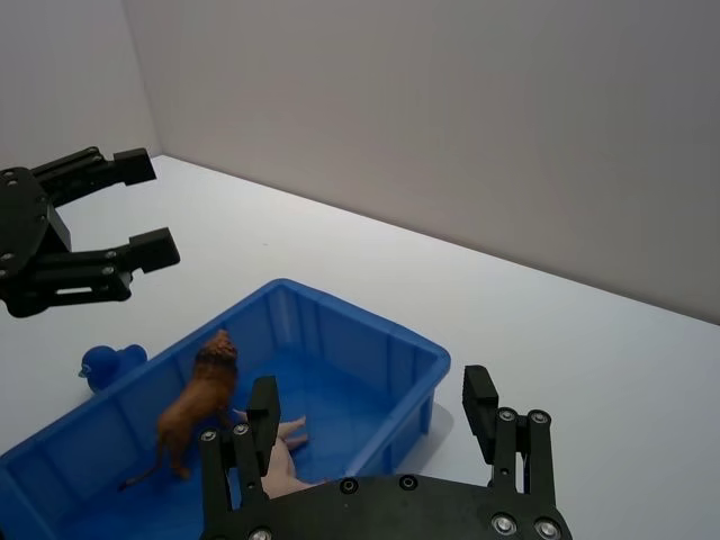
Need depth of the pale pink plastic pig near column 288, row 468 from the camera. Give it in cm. Roughly 29.9 centimeters from the viewpoint.
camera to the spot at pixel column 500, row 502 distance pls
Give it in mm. It's 104 millimeters away.
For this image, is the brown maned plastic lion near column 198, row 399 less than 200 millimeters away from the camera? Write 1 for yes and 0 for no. 0
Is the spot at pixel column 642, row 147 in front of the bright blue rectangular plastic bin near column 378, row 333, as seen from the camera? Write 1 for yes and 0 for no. 0
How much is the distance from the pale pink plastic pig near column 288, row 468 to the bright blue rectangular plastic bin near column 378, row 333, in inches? The distance is about 4.6 inches.
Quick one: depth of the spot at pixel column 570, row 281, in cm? The spot at pixel column 570, row 281 sits about 49.8 centimeters away.
